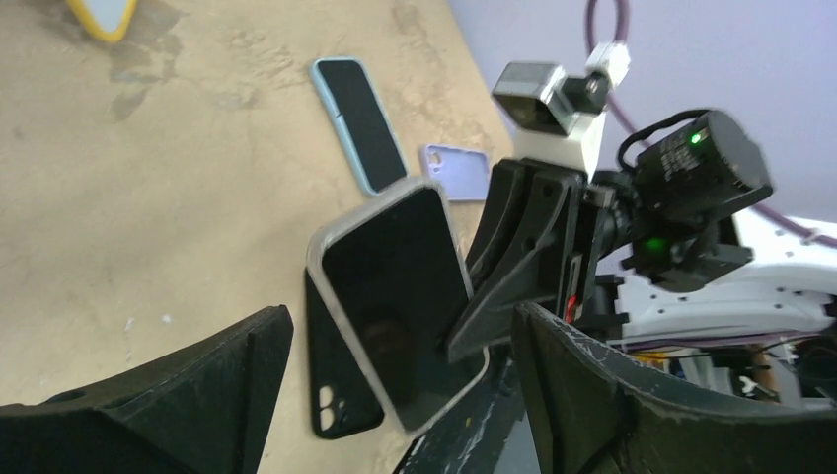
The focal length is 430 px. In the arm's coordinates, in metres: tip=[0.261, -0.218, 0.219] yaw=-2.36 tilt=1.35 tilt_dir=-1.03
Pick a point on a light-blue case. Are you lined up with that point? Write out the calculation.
Light-blue case: at (324, 91)
Spot straight below the gripper: (181, 365)
Offset right in the image ≈ 0.070 m
Offset up in the image ≈ 0.274 m
Image right, in the arm's axes = (cos(yaw), sin(yaw)) = (cos(-2.36), sin(-2.36)) = (-0.710, -0.704)
Image up, in the arm's axes = (-sin(yaw), cos(yaw)) = (0.704, -0.710)
Move = offset right × image right + offset up × image up = 0.070 × (-0.710, -0.704) + 0.274 × (0.704, -0.710) = (0.143, -0.244) m
Target = tip + move = (0.261, -0.218) + (0.143, -0.244) = (0.404, -0.462) m
Length of the move = √(0.143² + (-0.244)²) = 0.283 m
Lined up (within 0.02 m)? 0.283 ≥ 0.02, so no
